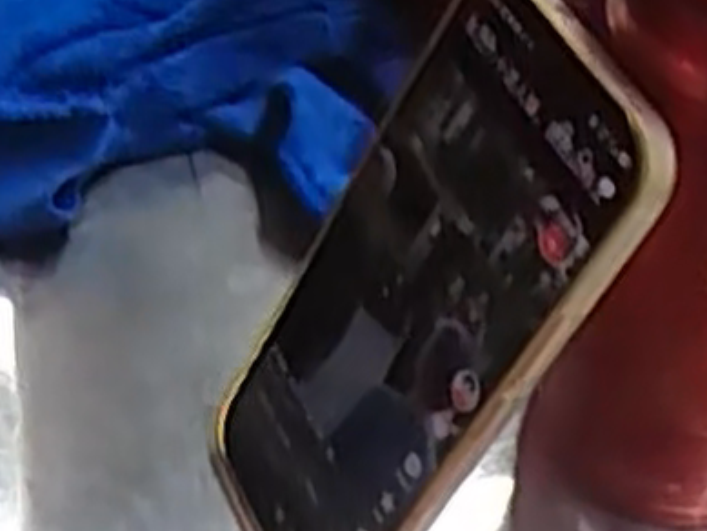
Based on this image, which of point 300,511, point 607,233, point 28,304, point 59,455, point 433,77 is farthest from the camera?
point 28,304

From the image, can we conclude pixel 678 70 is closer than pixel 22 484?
Yes

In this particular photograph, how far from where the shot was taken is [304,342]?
355 millimetres

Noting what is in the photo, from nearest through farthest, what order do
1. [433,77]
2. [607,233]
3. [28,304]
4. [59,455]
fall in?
1. [607,233]
2. [433,77]
3. [59,455]
4. [28,304]

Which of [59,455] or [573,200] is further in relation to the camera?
[59,455]

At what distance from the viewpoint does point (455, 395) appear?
1.015 ft

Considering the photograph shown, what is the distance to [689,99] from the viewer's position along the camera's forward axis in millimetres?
287

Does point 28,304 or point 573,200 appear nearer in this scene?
point 573,200

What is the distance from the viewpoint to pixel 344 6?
1.539 ft

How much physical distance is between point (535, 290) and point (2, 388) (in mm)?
181

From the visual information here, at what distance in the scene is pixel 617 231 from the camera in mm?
276

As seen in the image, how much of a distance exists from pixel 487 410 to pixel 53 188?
0.183 meters

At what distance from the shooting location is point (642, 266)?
32.0 centimetres

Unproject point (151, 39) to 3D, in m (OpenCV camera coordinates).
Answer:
(-0.065, -0.073, 0.457)

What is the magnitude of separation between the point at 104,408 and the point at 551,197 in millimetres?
168

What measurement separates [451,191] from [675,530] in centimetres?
12.7

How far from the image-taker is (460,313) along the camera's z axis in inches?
12.15

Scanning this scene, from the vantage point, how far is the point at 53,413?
399 millimetres

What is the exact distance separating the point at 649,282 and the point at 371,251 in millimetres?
65

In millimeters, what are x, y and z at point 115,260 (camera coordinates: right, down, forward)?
(-74, -1, 441)

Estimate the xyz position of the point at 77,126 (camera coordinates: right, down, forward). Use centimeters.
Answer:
(-8.4, -4.2, 43.0)

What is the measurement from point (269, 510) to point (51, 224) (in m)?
0.122

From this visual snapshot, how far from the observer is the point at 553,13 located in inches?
11.49
